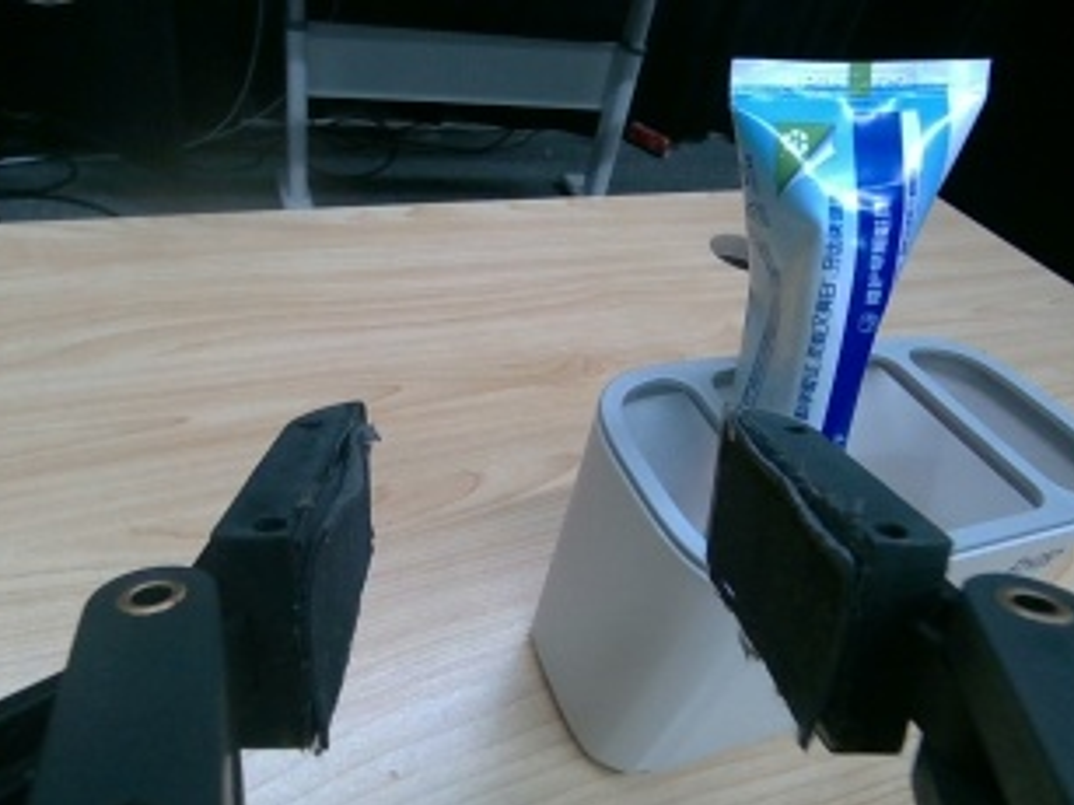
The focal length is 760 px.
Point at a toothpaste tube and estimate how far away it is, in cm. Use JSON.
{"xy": [851, 131], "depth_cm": 17.1}
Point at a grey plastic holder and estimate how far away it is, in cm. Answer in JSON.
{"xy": [967, 435], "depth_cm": 22.2}
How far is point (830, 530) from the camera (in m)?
0.07
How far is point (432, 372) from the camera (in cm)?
37.9
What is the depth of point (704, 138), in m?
2.29
